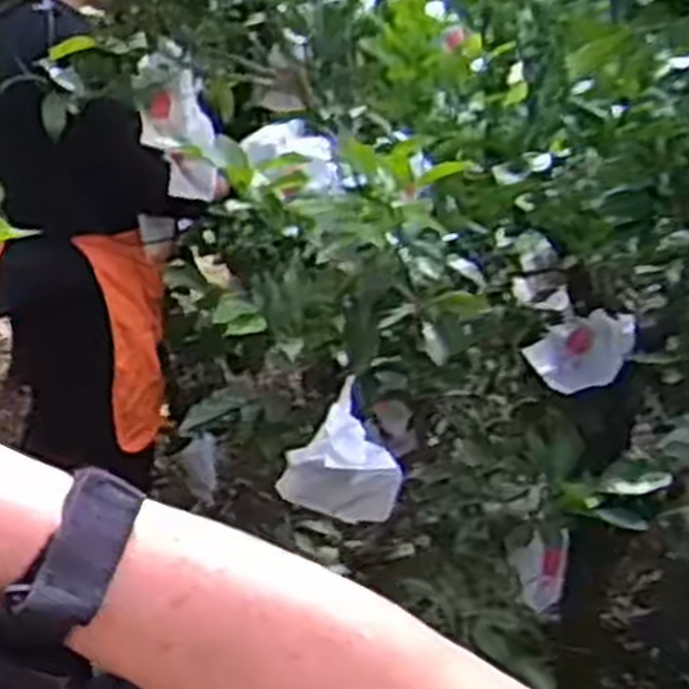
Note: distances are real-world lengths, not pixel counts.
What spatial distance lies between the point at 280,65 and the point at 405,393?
1.532 ft

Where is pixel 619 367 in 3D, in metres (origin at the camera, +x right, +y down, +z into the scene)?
(0.376, 0.037, 1.626)

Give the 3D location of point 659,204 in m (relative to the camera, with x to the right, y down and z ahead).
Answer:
(0.324, -0.141, 1.250)

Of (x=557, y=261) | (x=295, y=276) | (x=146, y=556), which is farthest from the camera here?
(x=557, y=261)

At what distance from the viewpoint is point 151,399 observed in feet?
6.57

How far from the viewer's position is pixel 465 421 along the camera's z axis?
162.6 cm

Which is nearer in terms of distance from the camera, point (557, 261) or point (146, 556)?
point (146, 556)

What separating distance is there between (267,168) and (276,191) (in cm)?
5.3

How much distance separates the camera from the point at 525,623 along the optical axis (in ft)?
4.52

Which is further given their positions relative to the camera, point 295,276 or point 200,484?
point 200,484

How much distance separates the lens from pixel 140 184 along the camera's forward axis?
1.72 metres

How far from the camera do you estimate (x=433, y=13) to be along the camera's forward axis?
5.858ft

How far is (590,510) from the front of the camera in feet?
4.52

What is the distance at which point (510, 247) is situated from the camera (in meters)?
1.77

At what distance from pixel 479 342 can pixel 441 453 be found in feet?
0.88

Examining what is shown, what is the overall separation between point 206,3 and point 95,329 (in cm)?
57.8

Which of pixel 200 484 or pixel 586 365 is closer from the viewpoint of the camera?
pixel 586 365

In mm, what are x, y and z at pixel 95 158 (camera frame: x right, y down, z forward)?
(-374, -277, 1699)

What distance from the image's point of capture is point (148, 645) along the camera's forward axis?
0.35m

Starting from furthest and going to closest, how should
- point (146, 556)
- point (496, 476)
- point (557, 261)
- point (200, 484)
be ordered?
point (200, 484)
point (557, 261)
point (496, 476)
point (146, 556)

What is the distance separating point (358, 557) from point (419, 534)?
111 mm

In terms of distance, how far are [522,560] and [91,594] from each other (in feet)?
4.05

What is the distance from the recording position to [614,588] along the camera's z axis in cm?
232.9
